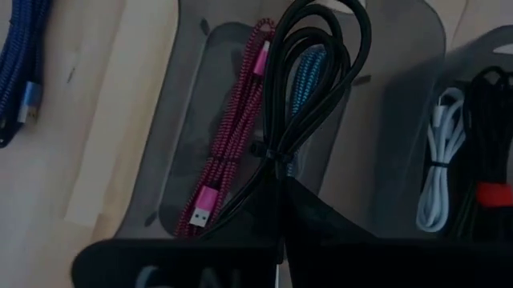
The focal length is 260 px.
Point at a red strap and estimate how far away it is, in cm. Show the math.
Pixel: (494, 193)
Endpoints: (494, 183), (494, 206)
Size in pixels = 206 − 183 = 23 px
Real size ≈ 1.8 cm
Depth = focal length × real size / size in pixels = 260 × 1.8 / 23 = 20.3 cm
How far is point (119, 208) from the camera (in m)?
0.20
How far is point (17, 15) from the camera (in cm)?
17.3
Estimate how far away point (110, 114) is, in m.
0.20
